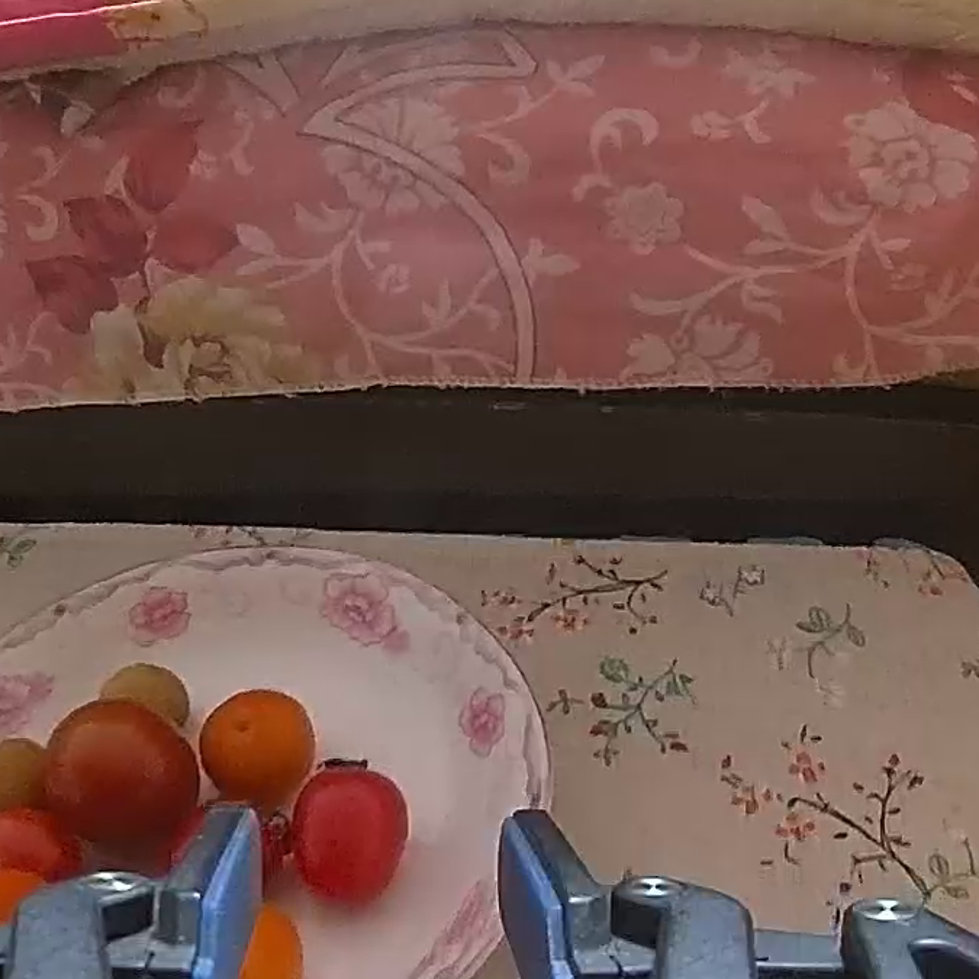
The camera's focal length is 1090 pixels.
(1) Can you tell me whether the small red tomato at x=353, y=808 or the round white floral-rimmed plate at x=402, y=678 is closer to the camera?
Solution: small red tomato
(2) How far should the jaws open to grab the small red tomato at x=353, y=808 in inches? Leave out the unit.
Solution: 1.1
